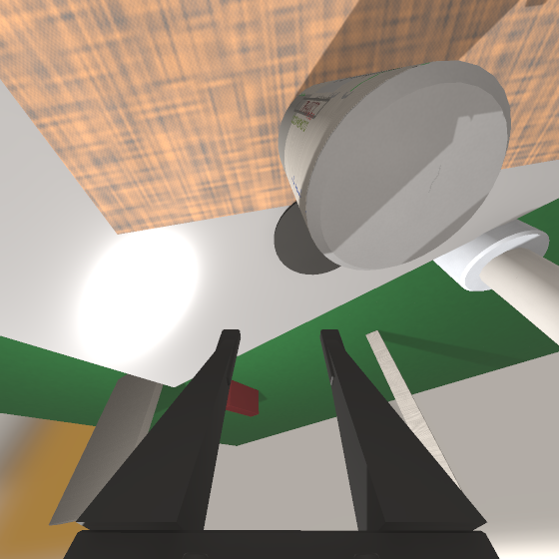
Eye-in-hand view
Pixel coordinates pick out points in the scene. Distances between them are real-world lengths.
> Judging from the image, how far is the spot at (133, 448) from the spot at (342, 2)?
About 214 centimeters.
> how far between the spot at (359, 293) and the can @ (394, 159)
Roughly 24 centimeters in a straight line.
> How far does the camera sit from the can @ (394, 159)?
Roughly 6 centimeters from the viewpoint.
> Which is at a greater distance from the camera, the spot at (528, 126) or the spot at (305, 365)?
The spot at (305, 365) is the more distant one.
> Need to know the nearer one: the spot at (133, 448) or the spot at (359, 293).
Should be the spot at (359, 293).
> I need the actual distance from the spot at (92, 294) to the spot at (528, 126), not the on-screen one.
45 centimeters
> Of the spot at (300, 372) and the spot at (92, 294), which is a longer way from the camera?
The spot at (300, 372) is further.
